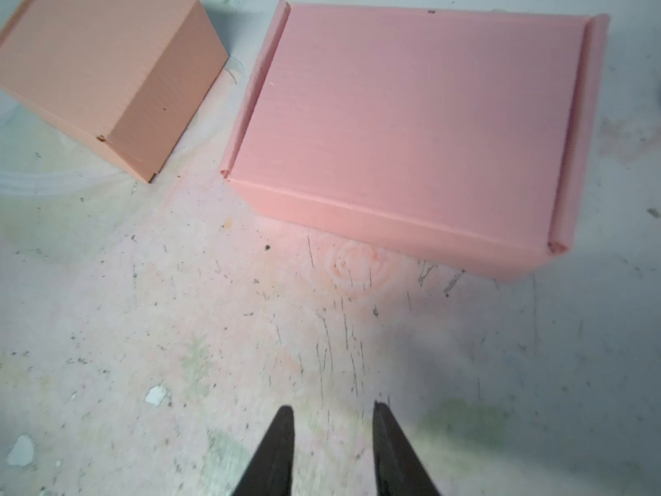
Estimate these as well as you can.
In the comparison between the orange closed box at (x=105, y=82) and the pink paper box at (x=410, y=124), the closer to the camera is the pink paper box.
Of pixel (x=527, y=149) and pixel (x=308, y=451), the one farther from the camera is pixel (x=308, y=451).
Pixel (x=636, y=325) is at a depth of 0.128m.
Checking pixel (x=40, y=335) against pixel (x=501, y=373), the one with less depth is pixel (x=501, y=373).
